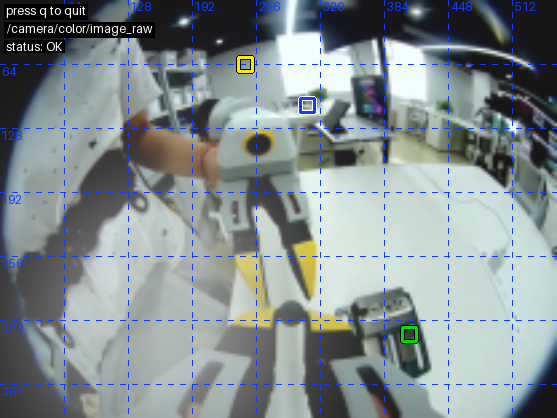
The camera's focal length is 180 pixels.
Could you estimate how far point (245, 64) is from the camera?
2870 millimeters.
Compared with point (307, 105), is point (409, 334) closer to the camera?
Yes.
